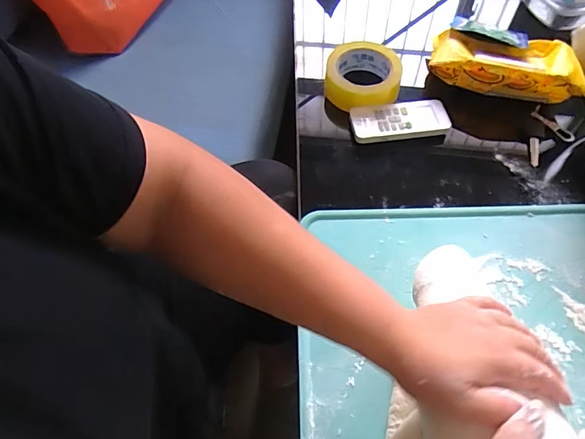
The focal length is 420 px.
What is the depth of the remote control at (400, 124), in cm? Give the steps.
Edges: (350, 126), (449, 116)
Actual size across the view ≈ 13.4 cm
Size in the image = √((449 − 350)² + (126 − 116)²) = 100 px
Depth = focal length × actual size / size in the image = 420 × 13.4 / 100 = 56.3 cm
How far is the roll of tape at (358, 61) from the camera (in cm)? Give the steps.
Edges: (324, 77), (401, 77)
Actual size across the view ≈ 11.0 cm
Size in the image = 401 − 324 = 77 px
Depth = focal length × actual size / size in the image = 420 × 11.0 / 77 = 60.0 cm
